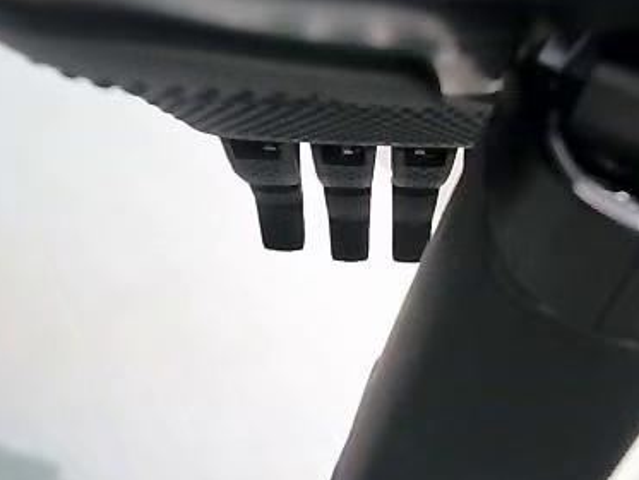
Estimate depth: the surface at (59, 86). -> About 12.3 inches
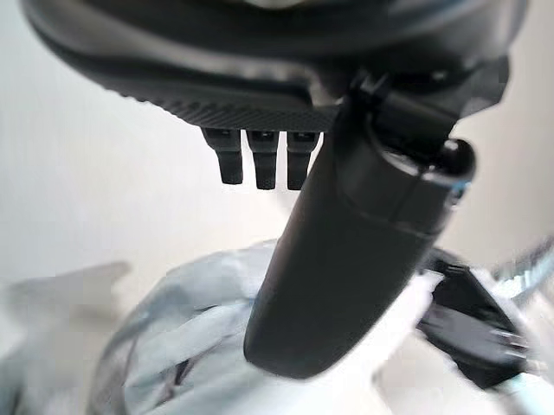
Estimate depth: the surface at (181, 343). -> About 6.2 inches
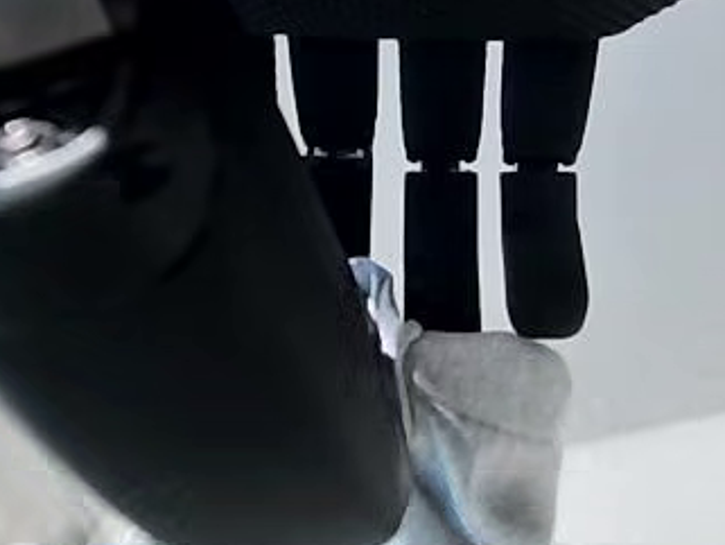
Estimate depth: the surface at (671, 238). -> About 22.9 inches
